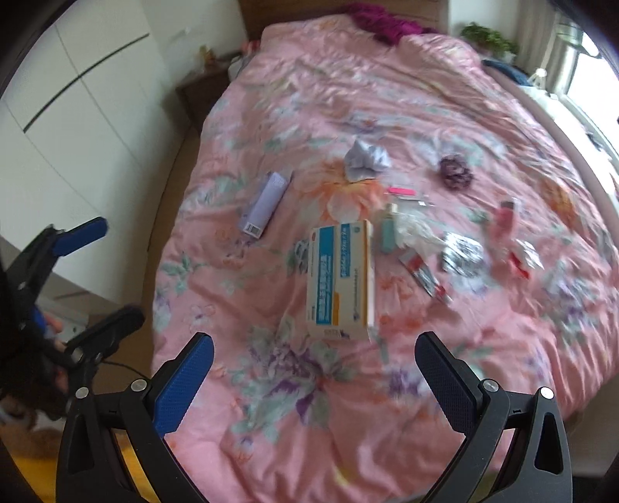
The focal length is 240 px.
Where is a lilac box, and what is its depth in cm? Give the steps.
Position in the image: (267, 205)
Edges: (246, 234), (281, 173)
Size in the image = sqrt((281 - 246)^2 + (234 - 173)^2) = 70 px
True size ≈ 12.1 cm
Depth = focal length * true size / size in the image = 240 * 12.1 / 70 = 41.5 cm
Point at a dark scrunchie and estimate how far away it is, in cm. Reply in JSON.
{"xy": [457, 170], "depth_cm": 35.1}
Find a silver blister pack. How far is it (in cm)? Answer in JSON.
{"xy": [460, 254], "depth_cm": 29.4}
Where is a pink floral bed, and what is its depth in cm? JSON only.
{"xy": [310, 406], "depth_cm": 28.2}
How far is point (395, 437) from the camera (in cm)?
20.8
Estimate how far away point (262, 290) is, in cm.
38.2
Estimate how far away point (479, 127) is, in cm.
47.9
